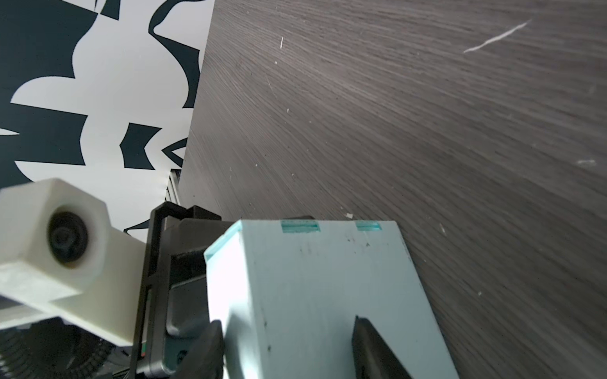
What's the z-distance of the point at (281, 85) from the camera in metres? Tell me briefly.
Depth: 0.254 meters.
Which of the folded blue wall at (298, 290) and the point at (424, 340) is at the front, depth-wise? Answer in a sentence.
The closer one is the folded blue wall at (298, 290).
How far is the folded blue wall at (298, 290) away from the point at (525, 228) in metres? Tell me briefly.
Around 0.098 meters, point to point.
Depth-wise, the point at (418, 315) or the point at (85, 10): which comes first? Tell me briefly.
Closer: the point at (418, 315)
Taking the point at (525, 228) as the closer one, how much farther is the point at (252, 119) in metres? Tell me briefly.
0.187 meters farther.
Is the gap between the camera and the point at (484, 306) smaller than 0.092 meters?
no
